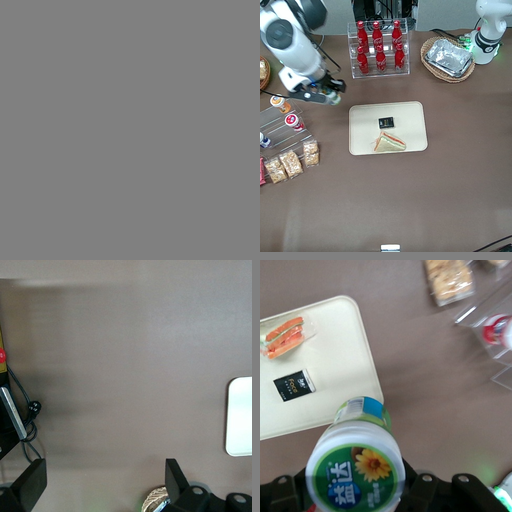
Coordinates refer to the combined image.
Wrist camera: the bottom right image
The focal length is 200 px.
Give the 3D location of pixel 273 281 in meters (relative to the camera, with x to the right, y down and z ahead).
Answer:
(-0.228, -0.213, 0.395)

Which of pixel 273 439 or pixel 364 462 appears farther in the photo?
pixel 273 439

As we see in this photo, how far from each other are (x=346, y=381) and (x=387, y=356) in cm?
11.0

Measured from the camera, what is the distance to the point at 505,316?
12.31 inches

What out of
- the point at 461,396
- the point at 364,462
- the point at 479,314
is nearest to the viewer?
the point at 364,462

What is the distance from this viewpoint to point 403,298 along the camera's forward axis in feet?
1.360

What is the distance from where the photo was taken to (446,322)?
432mm

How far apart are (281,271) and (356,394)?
295 mm

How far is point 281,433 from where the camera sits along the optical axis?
0.498m

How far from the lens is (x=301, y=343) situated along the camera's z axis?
0.432m

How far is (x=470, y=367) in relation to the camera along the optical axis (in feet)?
1.523

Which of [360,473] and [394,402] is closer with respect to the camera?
[360,473]

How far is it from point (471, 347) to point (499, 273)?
0.150m

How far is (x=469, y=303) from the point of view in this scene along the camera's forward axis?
42.2 cm

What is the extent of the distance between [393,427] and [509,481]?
0.339 metres

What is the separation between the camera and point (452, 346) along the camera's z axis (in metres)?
0.448

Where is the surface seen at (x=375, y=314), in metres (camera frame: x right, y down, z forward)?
(-0.023, -0.149, 0.422)

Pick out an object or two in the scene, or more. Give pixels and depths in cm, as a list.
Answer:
- green gum [355,467]: 10.9 cm
